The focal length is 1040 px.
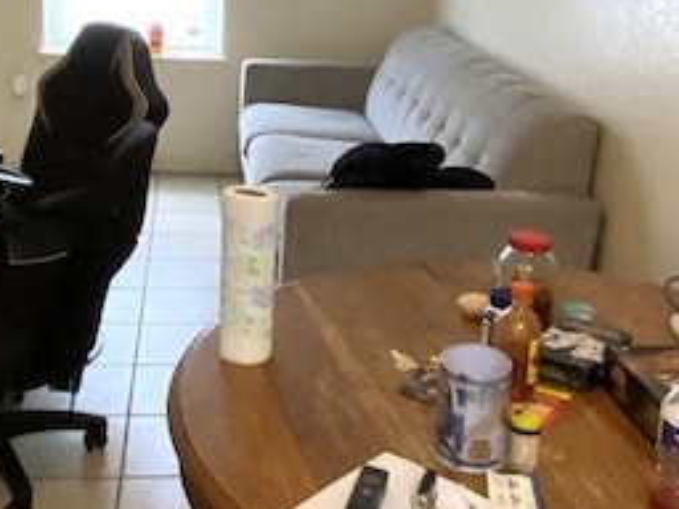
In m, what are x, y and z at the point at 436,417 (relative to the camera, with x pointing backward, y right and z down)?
(-1.41, 0.12, 0.21)

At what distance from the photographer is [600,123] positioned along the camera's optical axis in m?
2.97

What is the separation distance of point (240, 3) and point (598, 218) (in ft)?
8.24

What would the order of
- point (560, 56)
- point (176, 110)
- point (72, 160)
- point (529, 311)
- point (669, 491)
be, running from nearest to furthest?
point (669, 491)
point (529, 311)
point (72, 160)
point (560, 56)
point (176, 110)

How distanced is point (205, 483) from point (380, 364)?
0.40 meters

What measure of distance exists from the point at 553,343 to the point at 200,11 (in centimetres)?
372

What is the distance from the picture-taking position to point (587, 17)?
3083mm

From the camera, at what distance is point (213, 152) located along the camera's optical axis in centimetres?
510

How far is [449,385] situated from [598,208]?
5.74 feet

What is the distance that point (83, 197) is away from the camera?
229cm

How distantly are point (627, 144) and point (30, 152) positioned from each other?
1.64 metres

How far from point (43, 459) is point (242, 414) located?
140cm

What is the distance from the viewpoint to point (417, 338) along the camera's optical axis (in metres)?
1.67

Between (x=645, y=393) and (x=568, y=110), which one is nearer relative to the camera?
(x=645, y=393)

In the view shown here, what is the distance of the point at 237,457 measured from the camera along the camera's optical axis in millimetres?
1291

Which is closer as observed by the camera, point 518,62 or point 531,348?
point 531,348

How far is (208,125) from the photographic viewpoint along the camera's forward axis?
16.5ft

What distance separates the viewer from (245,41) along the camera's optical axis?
16.2 ft

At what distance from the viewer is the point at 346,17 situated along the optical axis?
496 centimetres

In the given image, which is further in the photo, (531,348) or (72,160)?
(72,160)

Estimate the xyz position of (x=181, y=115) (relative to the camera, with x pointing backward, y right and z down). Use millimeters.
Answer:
(-5006, -774, -683)

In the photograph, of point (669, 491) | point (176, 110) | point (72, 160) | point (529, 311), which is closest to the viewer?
point (669, 491)

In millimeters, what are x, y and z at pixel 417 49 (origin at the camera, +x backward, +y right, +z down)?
(-4210, 318, -843)
